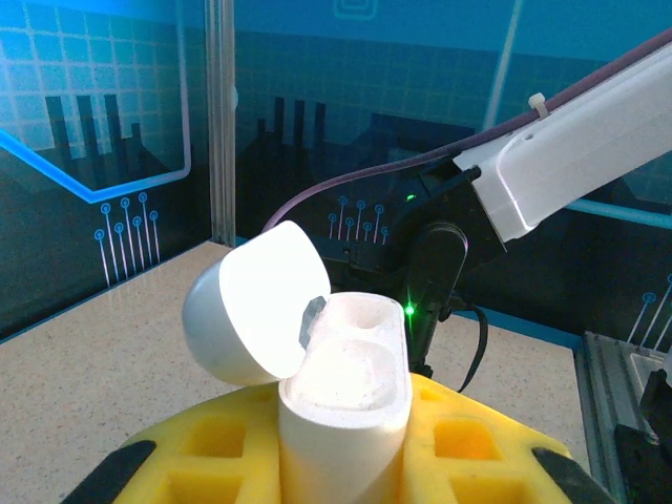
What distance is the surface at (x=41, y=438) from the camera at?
The surface at (x=41, y=438) sits 408 millimeters from the camera.
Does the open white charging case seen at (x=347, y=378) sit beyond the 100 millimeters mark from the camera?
no
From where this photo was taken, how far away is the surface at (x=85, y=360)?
Along the camera's viewing axis, the surface at (x=85, y=360) is 510 millimeters out.
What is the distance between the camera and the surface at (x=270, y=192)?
The depth at the surface at (x=270, y=192) is 842 millimeters.
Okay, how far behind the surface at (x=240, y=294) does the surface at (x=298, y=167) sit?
Taking the surface at (x=240, y=294) as the reference, the surface at (x=298, y=167) is farther away by 724 millimeters.
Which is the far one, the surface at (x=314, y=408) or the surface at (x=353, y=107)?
Between the surface at (x=353, y=107) and the surface at (x=314, y=408), the one that lies farther from the camera is the surface at (x=353, y=107).
